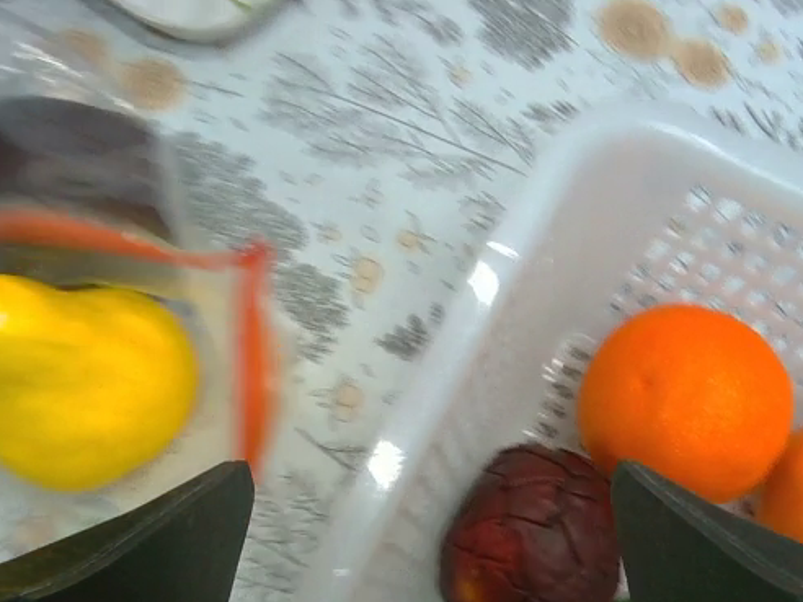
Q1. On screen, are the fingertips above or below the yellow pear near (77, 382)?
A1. below

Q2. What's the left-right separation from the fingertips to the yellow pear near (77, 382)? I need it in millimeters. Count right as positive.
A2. -106

